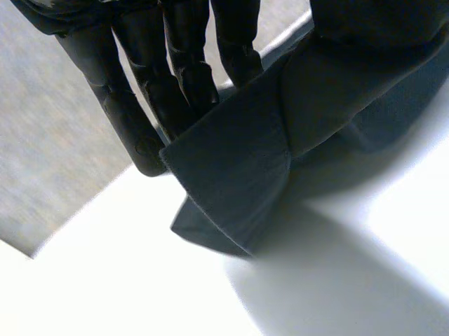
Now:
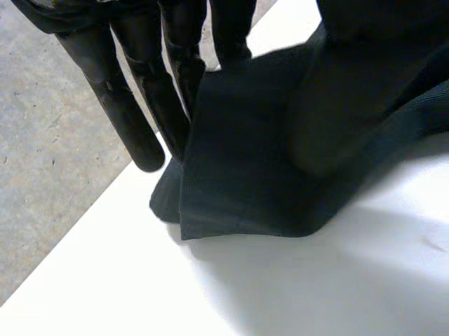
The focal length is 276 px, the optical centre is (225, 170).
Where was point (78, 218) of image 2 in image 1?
[125, 169]
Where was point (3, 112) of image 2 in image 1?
[83, 86]
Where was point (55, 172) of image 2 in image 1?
[113, 133]
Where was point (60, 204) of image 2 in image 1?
[114, 157]
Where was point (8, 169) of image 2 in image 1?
[83, 127]
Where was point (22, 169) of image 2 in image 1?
[92, 128]
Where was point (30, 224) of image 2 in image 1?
[93, 167]
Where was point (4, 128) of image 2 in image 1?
[83, 98]
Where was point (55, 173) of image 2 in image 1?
[113, 134]
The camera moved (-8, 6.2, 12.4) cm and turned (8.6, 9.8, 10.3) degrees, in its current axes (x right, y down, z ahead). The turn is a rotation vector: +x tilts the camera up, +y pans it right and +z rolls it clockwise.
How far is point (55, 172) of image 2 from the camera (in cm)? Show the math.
Match in image 1: (113, 133)
Lens distortion: small
Without the rotation = (113, 133) rotated by (-8.6, -9.8, -10.3) degrees = (52, 200)
Parallax in y = 200 - 172 = 28 px
Pixels from centre = 200 - 170 = 30 px
Depth = (focal length * move down - pixels from centre * move ahead) / parallax = (276 * 6.2 - 30 * 12.4) / 28 = (1711.2 - 372) / 28 = 1339.2 / 28 = 47.8 cm
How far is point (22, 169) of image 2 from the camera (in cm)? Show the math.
Match in image 1: (92, 128)
Lens distortion: small
Without the rotation = (92, 128) rotated by (-8.6, -9.8, -10.3) degrees = (27, 199)
Parallax in y = 199 - 169 = 30 px
Pixels from centre = 199 - 170 = 29 px
Depth = (focal length * move down - pixels from centre * move ahead) / parallax = (276 * 6.2 - 29 * 12.4) / 30 = (1711.2 - 359.6) / 30 = 1351.6 / 30 = 45.1 cm
